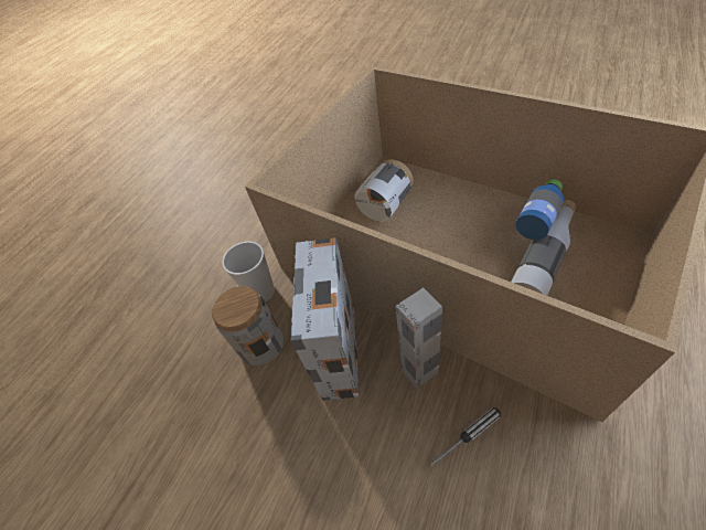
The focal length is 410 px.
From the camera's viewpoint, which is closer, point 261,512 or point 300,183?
point 261,512

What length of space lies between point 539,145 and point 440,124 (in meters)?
0.199

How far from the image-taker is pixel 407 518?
548mm

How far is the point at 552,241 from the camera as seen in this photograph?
0.715 meters

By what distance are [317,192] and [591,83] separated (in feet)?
2.668

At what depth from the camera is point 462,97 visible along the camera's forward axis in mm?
783

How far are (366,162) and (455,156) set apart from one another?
200 millimetres

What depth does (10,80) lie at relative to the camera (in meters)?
1.626

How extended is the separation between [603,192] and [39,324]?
112.9 cm

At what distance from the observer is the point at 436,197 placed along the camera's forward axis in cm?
90.4

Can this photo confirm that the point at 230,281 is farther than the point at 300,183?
Yes

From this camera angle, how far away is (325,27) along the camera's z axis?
1529 millimetres

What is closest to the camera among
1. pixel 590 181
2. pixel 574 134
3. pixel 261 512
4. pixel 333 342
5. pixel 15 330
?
pixel 333 342

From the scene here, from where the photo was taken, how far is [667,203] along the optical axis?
713 millimetres

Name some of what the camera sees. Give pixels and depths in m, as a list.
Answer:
- screwdriver (475, 428): 0.590 m
- cup (244, 262): 0.779 m
- box (324, 319): 0.516 m
- bottle (541, 211): 0.701 m

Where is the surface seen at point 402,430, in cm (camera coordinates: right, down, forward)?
(7.3, 24.6, 61.8)

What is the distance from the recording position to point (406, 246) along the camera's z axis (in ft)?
1.797

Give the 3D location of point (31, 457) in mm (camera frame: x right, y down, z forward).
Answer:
(-519, 311, 670)
